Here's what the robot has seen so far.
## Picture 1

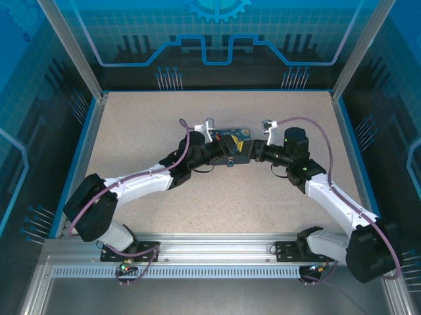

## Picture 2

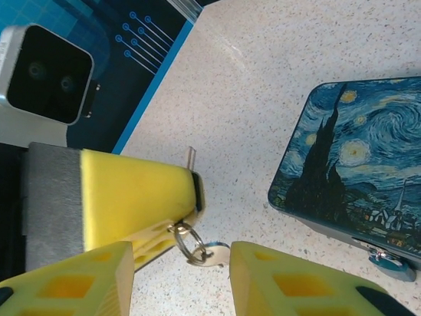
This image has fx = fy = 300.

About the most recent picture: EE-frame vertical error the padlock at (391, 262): Down 10.0 cm
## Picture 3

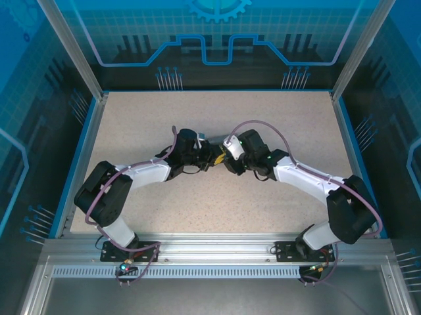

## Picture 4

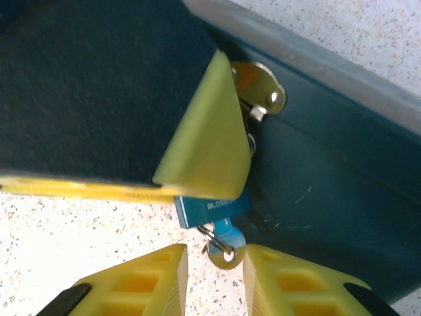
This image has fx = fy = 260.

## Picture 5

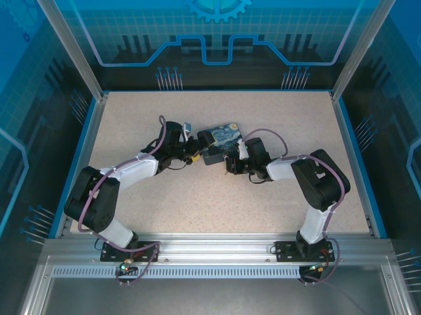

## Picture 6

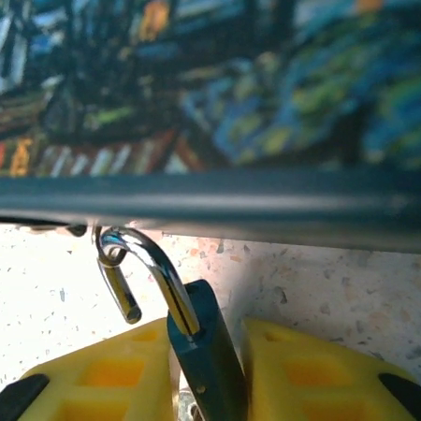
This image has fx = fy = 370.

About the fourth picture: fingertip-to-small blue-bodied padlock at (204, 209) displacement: Left 0.3 cm, then up 2.5 cm, then back 0.5 cm
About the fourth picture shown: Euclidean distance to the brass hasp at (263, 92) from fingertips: 5.9 cm
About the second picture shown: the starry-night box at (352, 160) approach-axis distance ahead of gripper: 13.1 cm
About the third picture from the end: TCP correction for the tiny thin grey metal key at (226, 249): Right 0.3 cm, then up 0.8 cm
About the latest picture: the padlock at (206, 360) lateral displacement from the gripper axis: Left 0.1 cm
